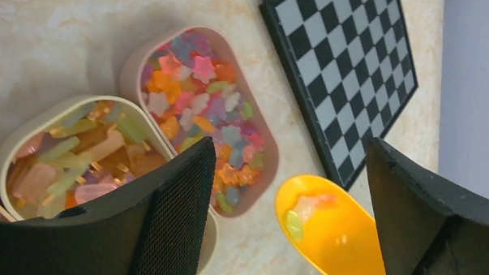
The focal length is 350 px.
Input: how far from the yellow-orange scoop are the gripper tips right now
Output: 15.7 cm
Input: Left or right: where is the chessboard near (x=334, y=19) relative to the jaws?
Output: Right
Input: Approach-axis distance from fingertips to the chessboard, please.
Output: 31.7 cm
